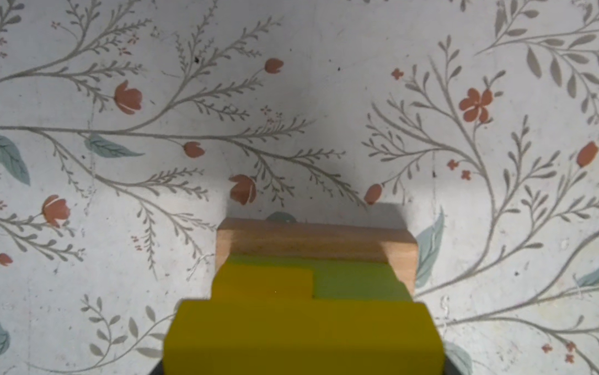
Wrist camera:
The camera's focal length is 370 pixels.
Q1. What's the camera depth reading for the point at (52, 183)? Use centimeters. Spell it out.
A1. Fifteen centimetres

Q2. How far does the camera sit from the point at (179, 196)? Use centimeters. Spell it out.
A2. Fifteen centimetres

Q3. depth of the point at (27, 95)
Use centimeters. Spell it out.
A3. Fifteen centimetres

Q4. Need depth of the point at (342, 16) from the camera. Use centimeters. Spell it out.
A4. Fourteen centimetres

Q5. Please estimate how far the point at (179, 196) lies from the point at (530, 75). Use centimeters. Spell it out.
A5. Fourteen centimetres

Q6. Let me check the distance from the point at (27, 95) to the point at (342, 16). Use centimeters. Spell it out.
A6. Thirteen centimetres

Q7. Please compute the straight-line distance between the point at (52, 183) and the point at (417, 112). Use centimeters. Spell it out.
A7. Fifteen centimetres

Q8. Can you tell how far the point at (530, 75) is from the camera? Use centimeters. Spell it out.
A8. Fourteen centimetres

